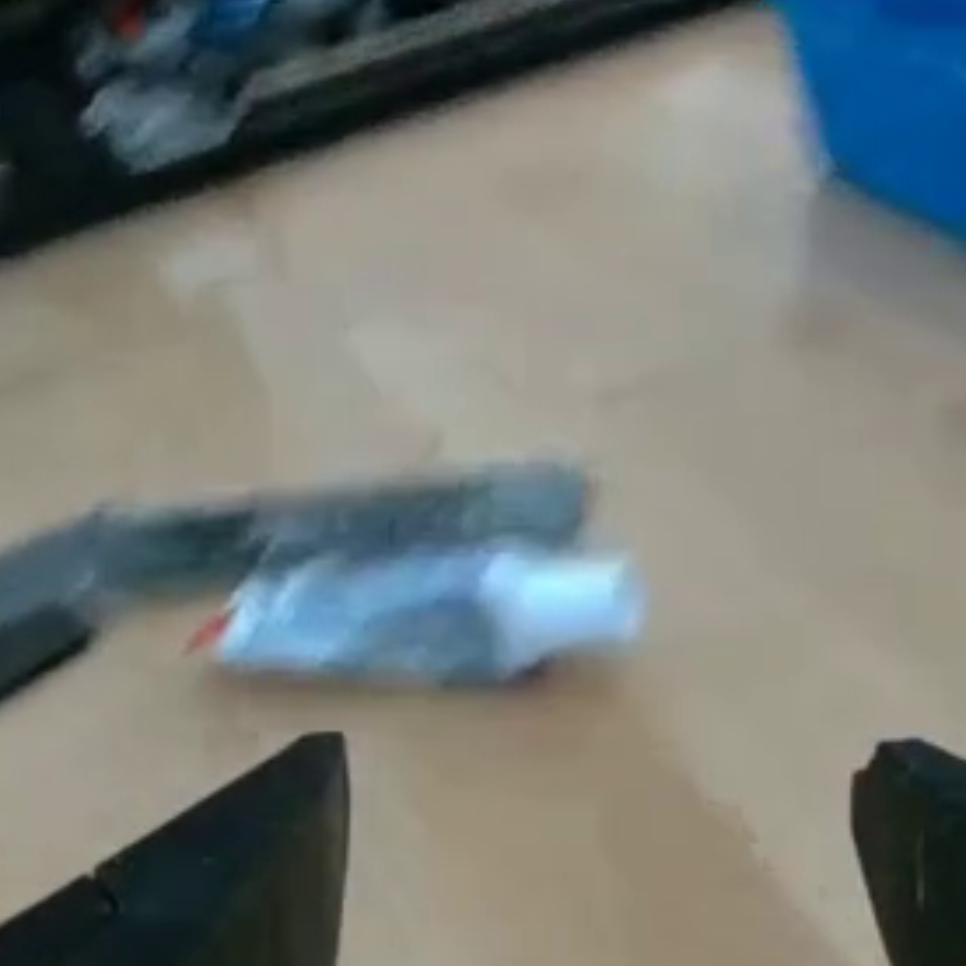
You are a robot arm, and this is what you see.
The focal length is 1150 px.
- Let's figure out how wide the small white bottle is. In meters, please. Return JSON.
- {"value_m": 0.027}
